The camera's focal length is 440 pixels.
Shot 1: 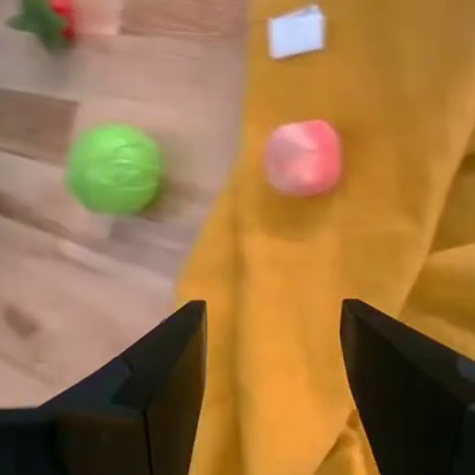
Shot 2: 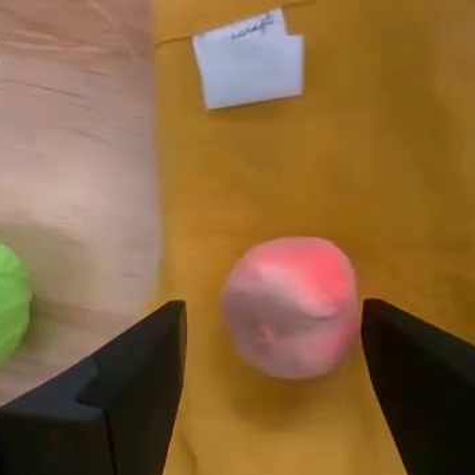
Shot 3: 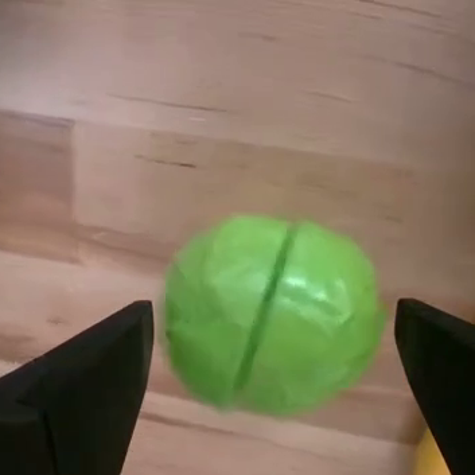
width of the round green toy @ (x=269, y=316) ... 5.0 cm
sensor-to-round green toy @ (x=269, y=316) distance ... 8.6 cm
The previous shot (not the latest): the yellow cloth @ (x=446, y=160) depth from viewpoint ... 9.7 cm
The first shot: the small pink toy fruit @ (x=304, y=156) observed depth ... 17.2 cm
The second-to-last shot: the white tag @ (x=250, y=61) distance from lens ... 10.8 cm
